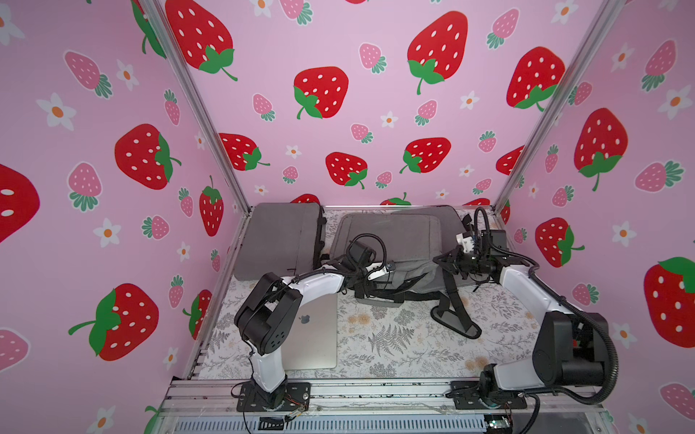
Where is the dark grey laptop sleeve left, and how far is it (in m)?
(274, 230), 1.201 m
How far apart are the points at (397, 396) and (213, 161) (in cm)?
104.7
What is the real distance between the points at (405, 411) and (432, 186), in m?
0.865
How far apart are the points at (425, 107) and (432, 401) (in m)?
0.934
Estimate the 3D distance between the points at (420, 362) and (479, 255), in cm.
37.7
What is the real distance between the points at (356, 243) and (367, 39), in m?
0.593
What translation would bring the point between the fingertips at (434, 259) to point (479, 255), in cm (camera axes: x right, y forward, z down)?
10.1, -10.8, -2.3
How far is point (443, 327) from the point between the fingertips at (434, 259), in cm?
23.2
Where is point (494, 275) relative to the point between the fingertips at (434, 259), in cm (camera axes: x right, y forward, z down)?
8.9, -21.7, 1.8
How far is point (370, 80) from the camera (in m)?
0.850
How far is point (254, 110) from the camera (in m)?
0.922
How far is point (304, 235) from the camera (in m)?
1.114
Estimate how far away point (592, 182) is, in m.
0.756
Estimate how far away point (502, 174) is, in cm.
113.6
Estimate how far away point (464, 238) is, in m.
0.846
